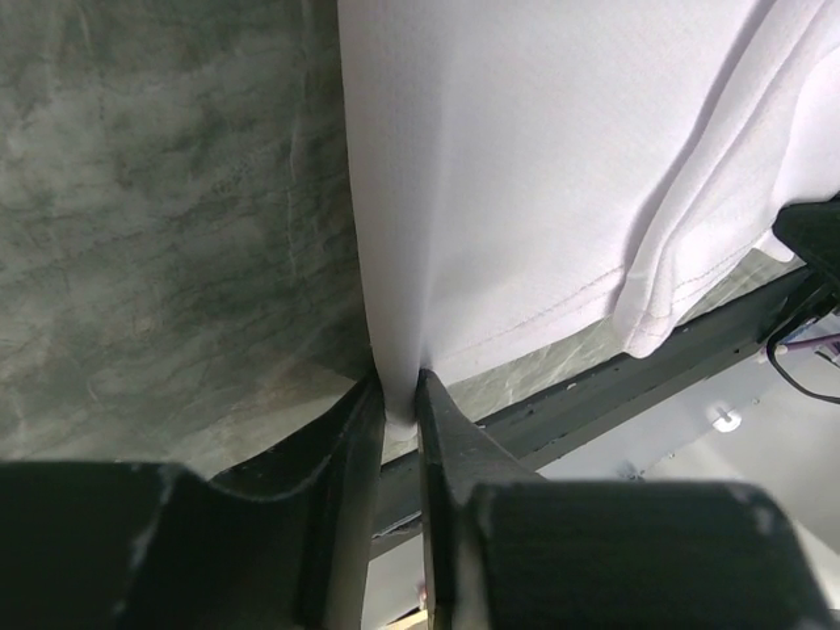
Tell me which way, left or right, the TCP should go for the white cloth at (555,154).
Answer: right
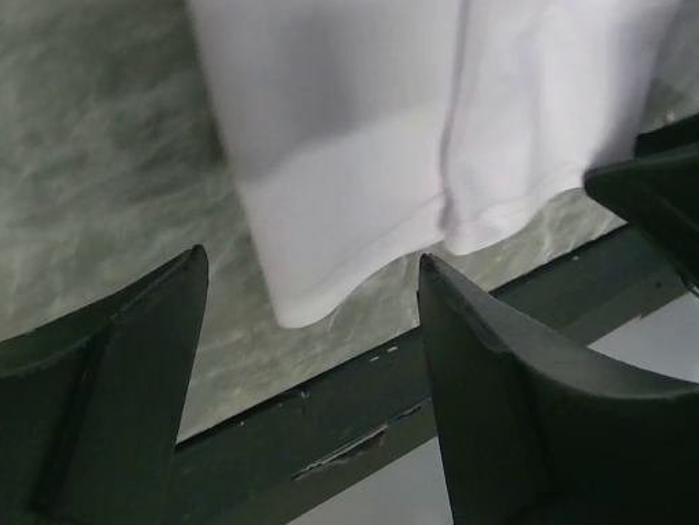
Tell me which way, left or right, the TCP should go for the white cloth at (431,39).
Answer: right
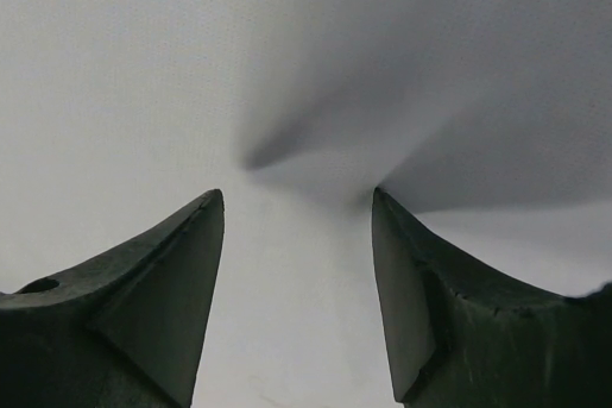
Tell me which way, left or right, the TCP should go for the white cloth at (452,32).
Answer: right
